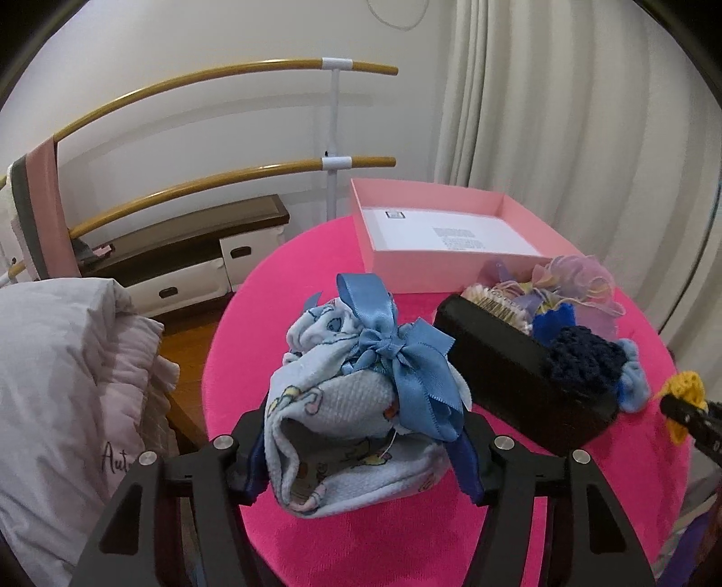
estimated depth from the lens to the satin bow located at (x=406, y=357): 8.5cm.
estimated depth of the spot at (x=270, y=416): 7.5cm.
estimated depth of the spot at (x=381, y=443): 9.0cm.
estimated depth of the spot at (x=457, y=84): 103.4cm.
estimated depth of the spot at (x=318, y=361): 8.5cm.
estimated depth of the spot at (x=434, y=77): 101.9cm.
